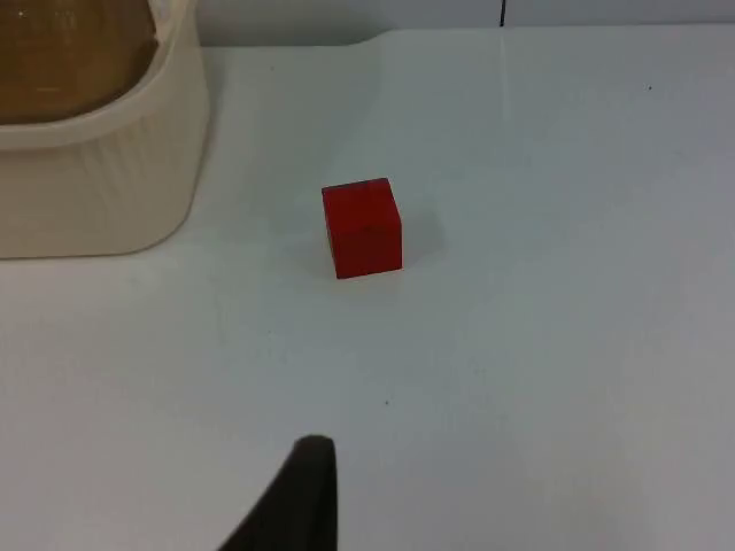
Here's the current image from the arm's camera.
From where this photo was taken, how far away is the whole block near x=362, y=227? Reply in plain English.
About 47.1 cm.
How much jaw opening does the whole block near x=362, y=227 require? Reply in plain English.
Approximately 4.9 cm.
